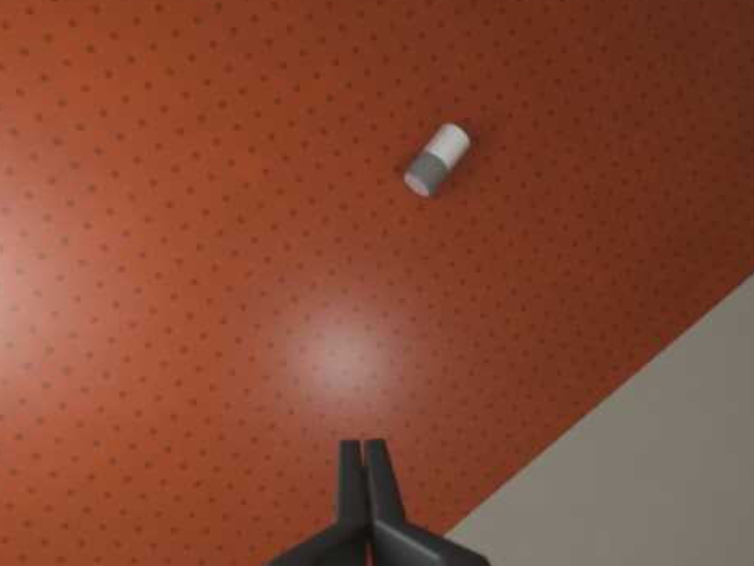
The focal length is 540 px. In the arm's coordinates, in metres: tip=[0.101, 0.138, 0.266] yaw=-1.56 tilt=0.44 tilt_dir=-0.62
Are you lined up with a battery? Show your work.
Battery: at (437, 160)
Going straight down, the gripper lands at: (240, 335)
Offset right in the image ≈ 0.150 m
Offset up in the image ≈ 0.126 m
Image right, in the arm's axes = (cos(yaw), sin(yaw)) = (cos(-1.56), sin(-1.56)) = (0.011, -1.000)
Image up, in the arm's axes = (-sin(yaw), cos(yaw)) = (1.000, 0.011)
Move = offset right · image right + offset up · image up = 0.150 · (0.011, -1.000) + 0.126 · (1.000, 0.011) = (0.128, -0.149) m
New position = tip + move = (0.101, 0.138) + (0.128, -0.149) = (0.229, -0.011) m
Distance to move = √(0.128² + (-0.149)²) = 0.196 m
Lined up (within 0.02 m)? 0.196 ≥ 0.02, so no
